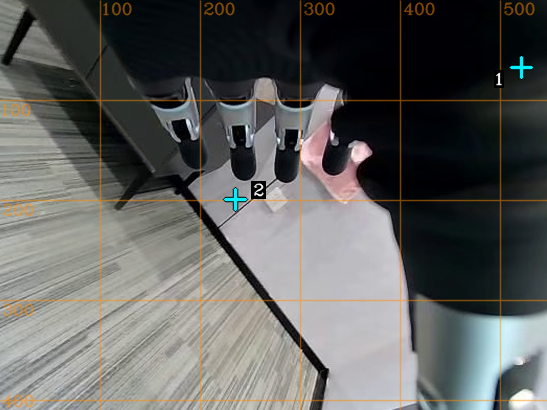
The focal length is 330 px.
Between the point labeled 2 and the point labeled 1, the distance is 1359 mm.
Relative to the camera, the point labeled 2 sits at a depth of 1388 mm.
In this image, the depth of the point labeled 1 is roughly 44 mm.
